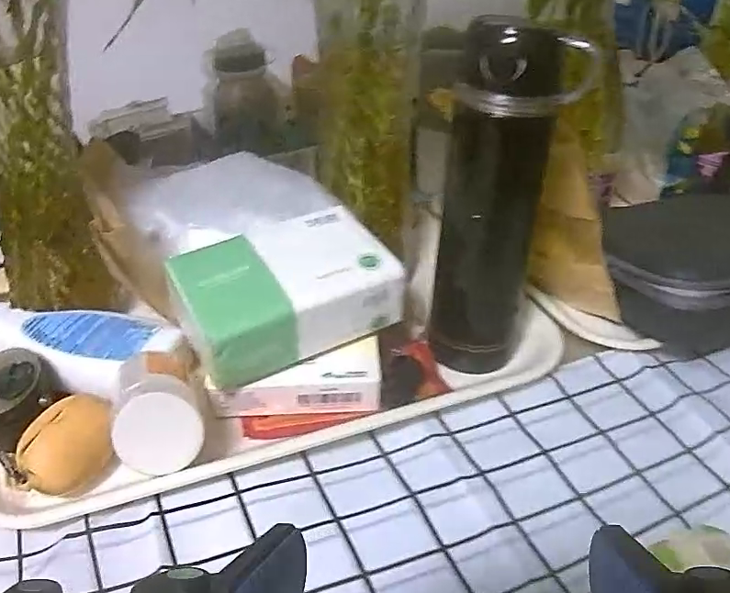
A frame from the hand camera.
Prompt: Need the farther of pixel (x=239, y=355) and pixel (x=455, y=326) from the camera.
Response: pixel (x=455, y=326)

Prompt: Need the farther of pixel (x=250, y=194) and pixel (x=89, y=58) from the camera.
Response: pixel (x=89, y=58)

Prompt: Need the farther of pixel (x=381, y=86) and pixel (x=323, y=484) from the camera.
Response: pixel (x=381, y=86)

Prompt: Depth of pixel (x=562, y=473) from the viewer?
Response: 40.0 cm

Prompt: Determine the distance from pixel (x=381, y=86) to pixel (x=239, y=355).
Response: 23.5 cm

